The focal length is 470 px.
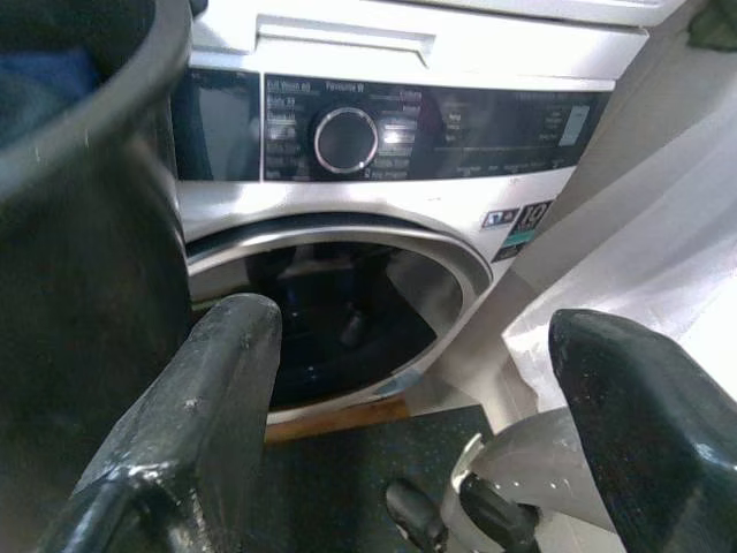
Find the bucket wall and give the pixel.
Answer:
(81, 264)

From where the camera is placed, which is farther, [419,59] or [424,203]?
[424,203]

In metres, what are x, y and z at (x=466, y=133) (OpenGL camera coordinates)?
(0.080, 0.126, -0.403)

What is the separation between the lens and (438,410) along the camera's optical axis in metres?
0.95

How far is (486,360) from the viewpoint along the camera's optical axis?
0.87 meters

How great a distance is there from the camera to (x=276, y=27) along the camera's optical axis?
0.28 meters

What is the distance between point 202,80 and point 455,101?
195 mm

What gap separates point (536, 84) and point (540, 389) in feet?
1.23

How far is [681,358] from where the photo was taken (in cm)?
7.0

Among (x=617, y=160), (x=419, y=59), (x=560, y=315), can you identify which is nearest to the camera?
(x=560, y=315)

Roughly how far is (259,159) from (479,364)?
26.66 inches

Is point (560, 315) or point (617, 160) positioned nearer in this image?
point (560, 315)

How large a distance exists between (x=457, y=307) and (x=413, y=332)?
5.67 inches

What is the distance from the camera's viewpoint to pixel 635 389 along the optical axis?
2.76 inches

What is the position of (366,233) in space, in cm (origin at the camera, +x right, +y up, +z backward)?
(-0.8, 3.9, -41.1)

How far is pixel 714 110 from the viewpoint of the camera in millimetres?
463

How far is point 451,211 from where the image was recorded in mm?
475

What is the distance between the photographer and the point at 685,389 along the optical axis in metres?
0.06
